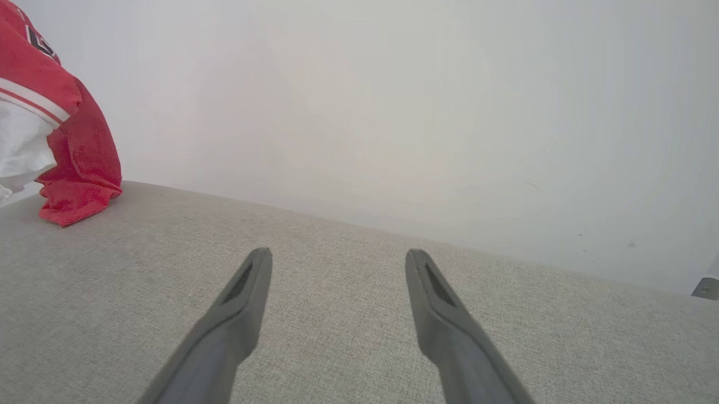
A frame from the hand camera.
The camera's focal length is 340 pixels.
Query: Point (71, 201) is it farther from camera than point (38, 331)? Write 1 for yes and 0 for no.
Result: 1
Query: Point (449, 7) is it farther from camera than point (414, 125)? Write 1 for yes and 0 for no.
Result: 0
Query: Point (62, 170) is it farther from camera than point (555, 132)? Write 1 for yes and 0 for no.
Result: 0
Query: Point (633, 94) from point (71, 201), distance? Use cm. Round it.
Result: 67 cm
